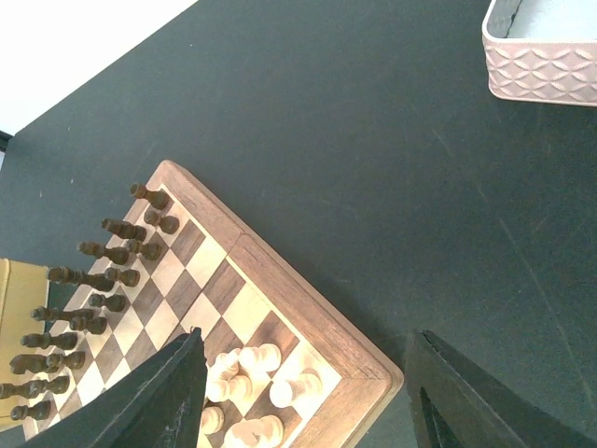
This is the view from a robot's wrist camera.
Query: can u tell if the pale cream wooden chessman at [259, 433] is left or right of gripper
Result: Left
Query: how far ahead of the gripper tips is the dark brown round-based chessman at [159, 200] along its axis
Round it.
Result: 0.23 meters
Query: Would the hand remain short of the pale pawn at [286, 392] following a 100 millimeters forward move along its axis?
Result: No
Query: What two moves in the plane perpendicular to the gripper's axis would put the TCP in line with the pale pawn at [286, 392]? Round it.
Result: Left by 0.01 meters, down by 0.08 meters
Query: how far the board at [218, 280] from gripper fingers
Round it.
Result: 0.18 meters
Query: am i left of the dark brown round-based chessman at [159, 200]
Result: No
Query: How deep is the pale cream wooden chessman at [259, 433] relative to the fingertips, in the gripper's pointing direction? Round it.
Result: 0.05 meters
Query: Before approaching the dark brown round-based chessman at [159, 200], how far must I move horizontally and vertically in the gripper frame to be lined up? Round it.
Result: Left by 0.13 meters, down by 0.05 meters
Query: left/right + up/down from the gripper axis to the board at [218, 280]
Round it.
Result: Left by 0.06 meters, down by 0.08 meters
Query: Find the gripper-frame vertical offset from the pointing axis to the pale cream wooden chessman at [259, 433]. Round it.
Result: Down by 0.11 meters
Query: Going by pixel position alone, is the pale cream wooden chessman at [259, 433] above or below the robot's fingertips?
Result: Below
